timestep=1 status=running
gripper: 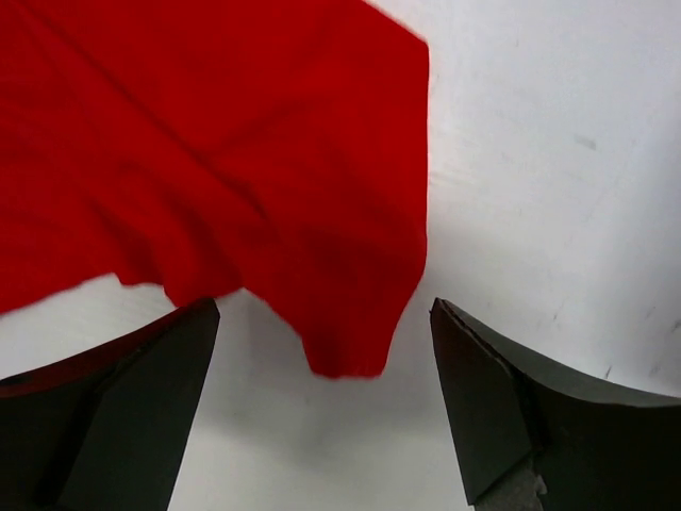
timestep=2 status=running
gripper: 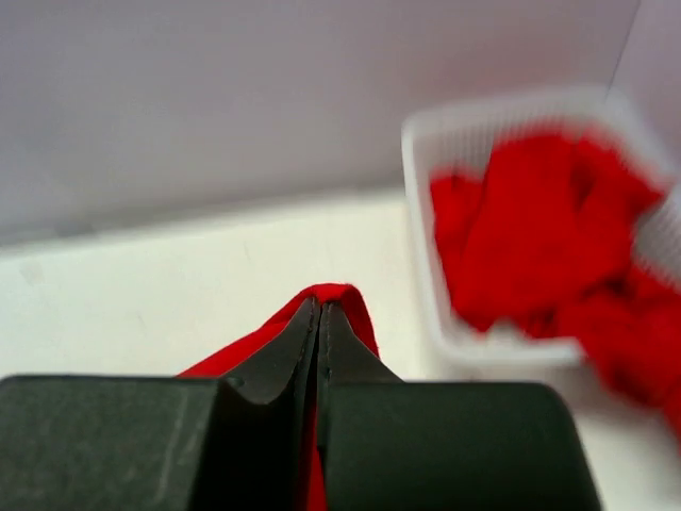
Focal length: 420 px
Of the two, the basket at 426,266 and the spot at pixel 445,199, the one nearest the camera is the basket at 426,266.
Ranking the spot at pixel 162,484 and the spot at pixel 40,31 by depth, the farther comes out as the spot at pixel 40,31.
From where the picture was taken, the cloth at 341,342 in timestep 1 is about 18.3 cm away.
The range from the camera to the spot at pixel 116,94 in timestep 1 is 16.1 cm.
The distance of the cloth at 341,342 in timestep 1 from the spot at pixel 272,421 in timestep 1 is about 5.2 cm.
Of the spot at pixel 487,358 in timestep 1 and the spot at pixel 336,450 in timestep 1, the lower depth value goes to the spot at pixel 487,358 in timestep 1.
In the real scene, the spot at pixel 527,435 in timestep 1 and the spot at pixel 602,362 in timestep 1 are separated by 14.8 cm, point to point.
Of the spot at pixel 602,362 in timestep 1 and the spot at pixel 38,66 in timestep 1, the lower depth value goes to the spot at pixel 38,66 in timestep 1.
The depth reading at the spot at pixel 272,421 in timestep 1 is 19.4 cm.
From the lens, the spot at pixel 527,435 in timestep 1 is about 7.6 cm away.
